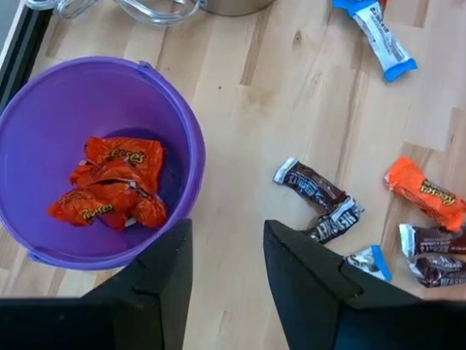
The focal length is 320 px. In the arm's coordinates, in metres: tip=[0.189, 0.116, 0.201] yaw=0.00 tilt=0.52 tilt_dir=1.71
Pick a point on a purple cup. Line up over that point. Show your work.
Purple cup: pixel (18, 146)
Going straight down, the gripper lands at: (228, 231)
Offset right in the picture ≈ -0.156 m
Offset up in the picture ≈ 0.063 m
Picture right, in the arm's axes = (cos(yaw), sin(yaw)) = (cos(0.00), sin(0.00)) = (1.000, 0.000)
Picture up, in the arm's axes = (-sin(yaw), cos(yaw)) = (0.000, 1.000)
Move = offset right × picture right + offset up × picture up = -0.156 × (1.000, 0.000) + 0.063 × (0.000, 1.000) = (-0.156, 0.063) m
New position = tip + move = (0.189, 0.116) + (-0.156, 0.063) = (0.033, 0.179) m
Distance to move = √((-0.156)² + 0.063²) = 0.168 m
Already lined up (within 0.02 m)? 0.168 ≥ 0.02, so no
